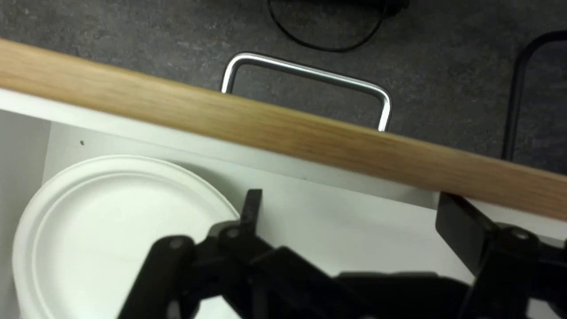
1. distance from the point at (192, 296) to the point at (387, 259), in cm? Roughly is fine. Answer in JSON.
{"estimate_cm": 20}
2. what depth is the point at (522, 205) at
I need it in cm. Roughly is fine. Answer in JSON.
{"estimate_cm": 15}
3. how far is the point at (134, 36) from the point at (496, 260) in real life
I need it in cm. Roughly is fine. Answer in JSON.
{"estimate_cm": 100}
